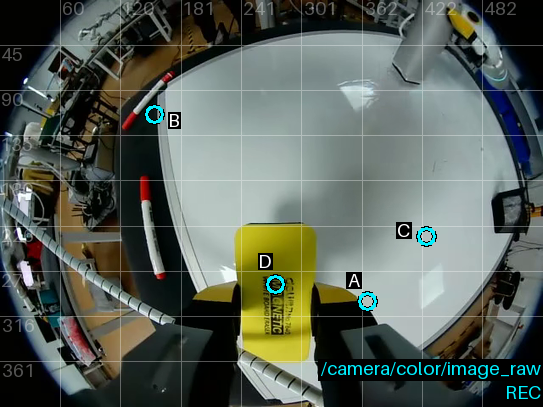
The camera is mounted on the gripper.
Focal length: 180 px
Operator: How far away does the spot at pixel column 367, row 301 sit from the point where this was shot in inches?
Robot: 6.5
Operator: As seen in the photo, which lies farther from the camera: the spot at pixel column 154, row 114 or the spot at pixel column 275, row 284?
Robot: spot at pixel column 154, row 114
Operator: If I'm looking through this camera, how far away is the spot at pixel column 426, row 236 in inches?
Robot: 6.4
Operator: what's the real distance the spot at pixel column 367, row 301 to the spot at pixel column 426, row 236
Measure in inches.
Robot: 4.3
